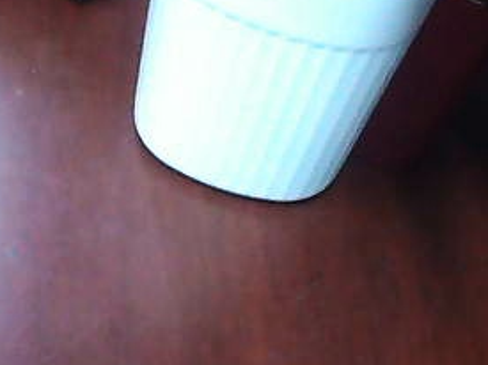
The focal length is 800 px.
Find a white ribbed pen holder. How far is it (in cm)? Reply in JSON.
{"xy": [272, 71], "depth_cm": 25.1}
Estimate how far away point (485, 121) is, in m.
0.35
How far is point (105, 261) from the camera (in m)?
0.28
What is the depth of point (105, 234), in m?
0.29
